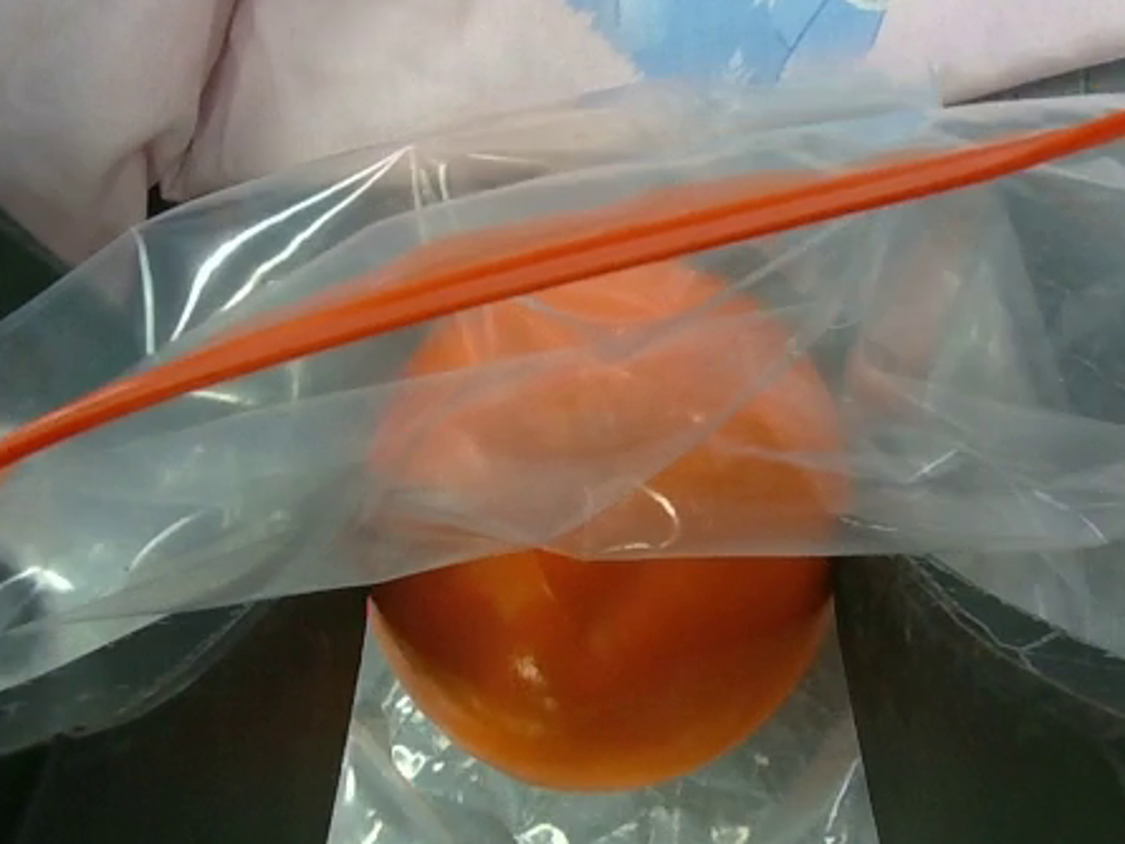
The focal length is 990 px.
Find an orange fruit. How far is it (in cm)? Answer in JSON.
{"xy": [618, 435], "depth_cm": 12.4}
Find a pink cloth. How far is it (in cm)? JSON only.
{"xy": [117, 1], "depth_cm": 18.1}
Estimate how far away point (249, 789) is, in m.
0.098
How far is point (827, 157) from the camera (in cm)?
17.7
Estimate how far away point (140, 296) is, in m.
0.193
